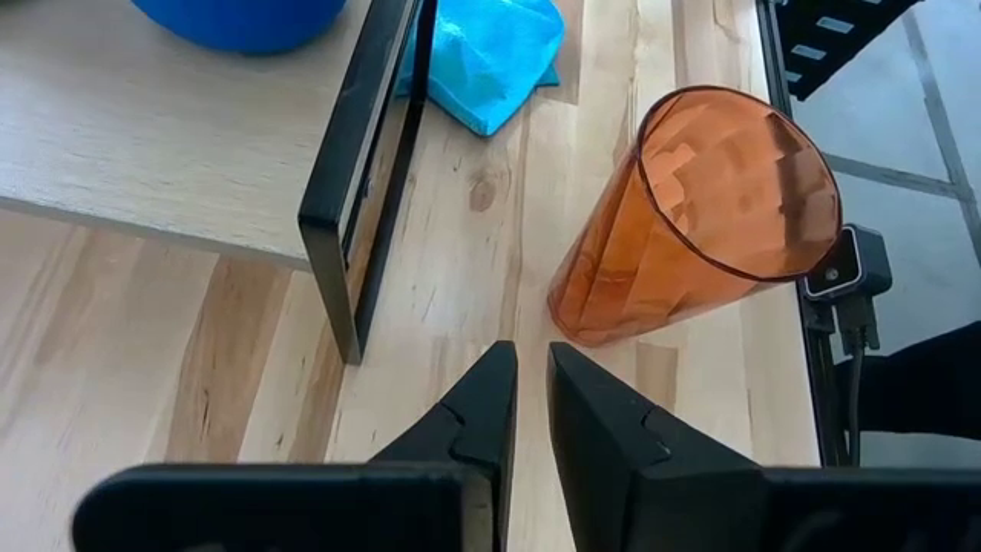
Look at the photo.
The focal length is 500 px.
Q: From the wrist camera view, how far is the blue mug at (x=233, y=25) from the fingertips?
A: About 6.0 inches
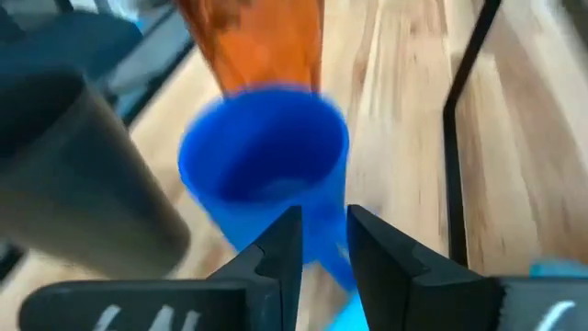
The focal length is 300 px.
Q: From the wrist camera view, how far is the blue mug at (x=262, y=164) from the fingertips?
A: About 4.5 inches
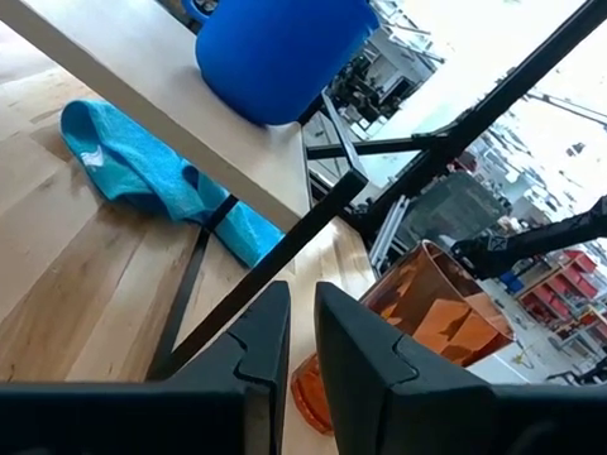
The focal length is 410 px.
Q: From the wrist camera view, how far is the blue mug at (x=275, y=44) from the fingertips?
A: About 6.4 inches
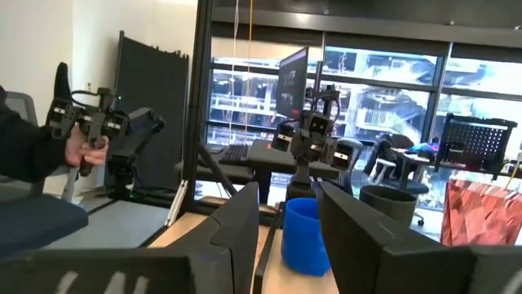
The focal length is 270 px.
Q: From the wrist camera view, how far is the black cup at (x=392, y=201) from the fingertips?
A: About 11.4 inches
